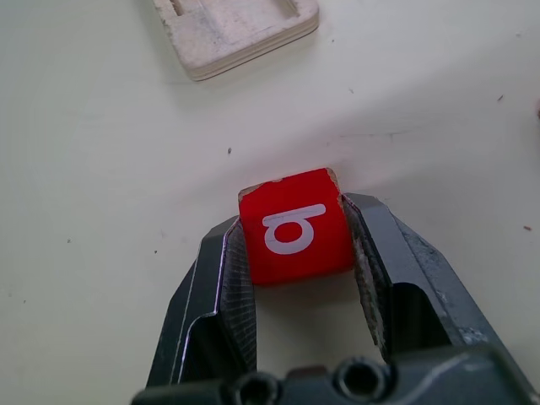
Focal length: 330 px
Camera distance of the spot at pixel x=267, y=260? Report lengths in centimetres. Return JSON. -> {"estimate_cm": 9.5}
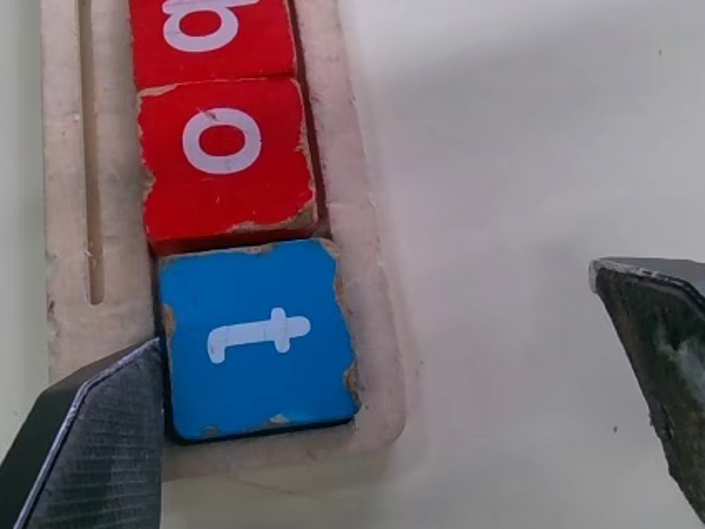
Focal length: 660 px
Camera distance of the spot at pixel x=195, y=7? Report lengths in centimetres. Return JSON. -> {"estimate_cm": 12.4}
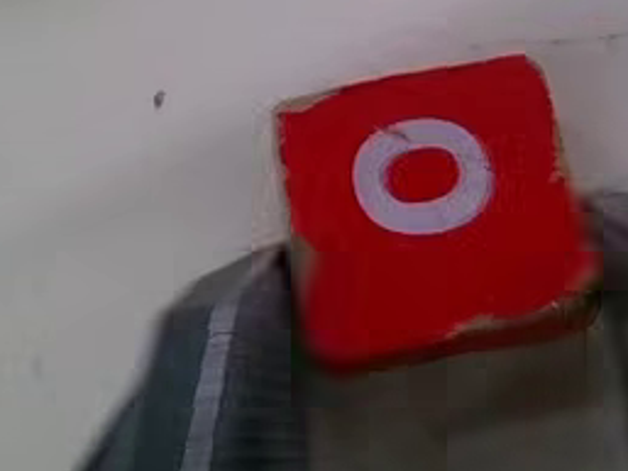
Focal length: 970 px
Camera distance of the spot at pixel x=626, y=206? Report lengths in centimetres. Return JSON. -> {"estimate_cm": 9.0}
